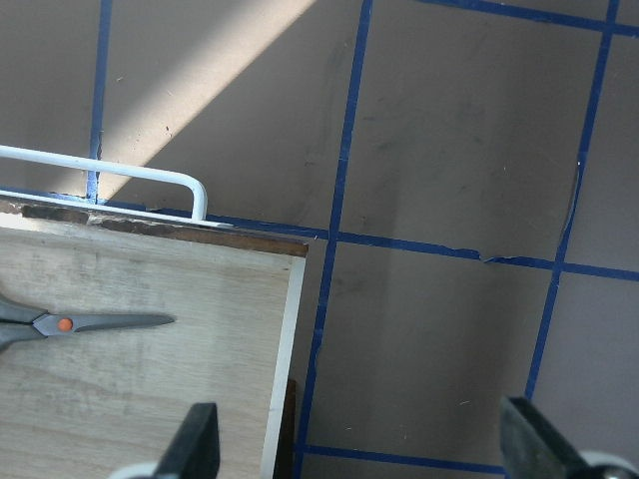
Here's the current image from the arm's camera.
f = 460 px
(1) Please estimate how far the white bar handle lies ahead of the gripper tips along its pointing axis.
Solution: Roughly 16.2 centimeters
(2) State whether the scissors located at (23, 323) appears left or right of the gripper.
Solution: Left
(3) Give me the in-plane correction for aiming the gripper at the white bar handle.
Solution: 22.7 centimeters to the left, 10.2 centimeters up
(4) What's the depth to the scissors located at (23, 323)?
Solution: Roughly 34.6 centimeters
